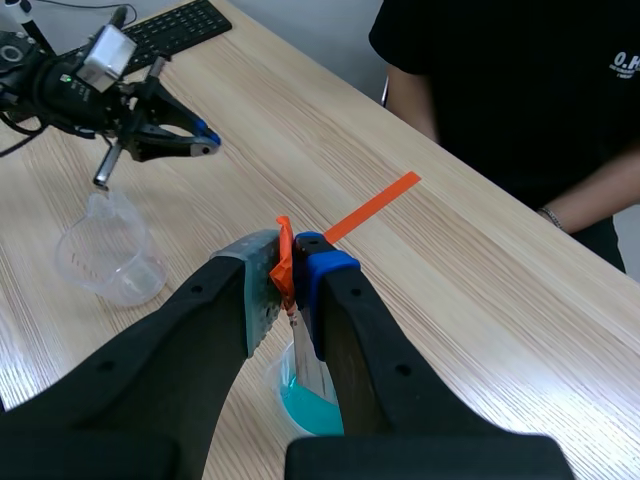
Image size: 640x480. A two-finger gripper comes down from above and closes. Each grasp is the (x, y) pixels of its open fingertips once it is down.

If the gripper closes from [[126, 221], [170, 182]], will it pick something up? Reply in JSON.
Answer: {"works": false, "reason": "finger_hits_object"}

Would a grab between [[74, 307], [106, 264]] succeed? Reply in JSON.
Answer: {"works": true}

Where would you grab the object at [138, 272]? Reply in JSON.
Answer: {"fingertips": [[129, 256], [173, 262]]}

